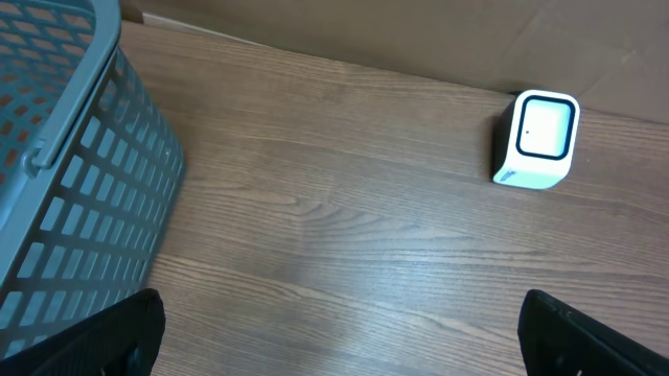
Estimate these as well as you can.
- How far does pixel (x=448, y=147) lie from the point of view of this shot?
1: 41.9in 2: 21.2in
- 2
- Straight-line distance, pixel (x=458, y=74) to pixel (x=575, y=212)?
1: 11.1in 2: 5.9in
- 1
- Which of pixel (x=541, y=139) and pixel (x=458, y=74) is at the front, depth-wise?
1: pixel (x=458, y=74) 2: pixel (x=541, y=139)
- 2
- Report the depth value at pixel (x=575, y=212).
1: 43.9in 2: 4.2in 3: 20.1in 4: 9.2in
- 3
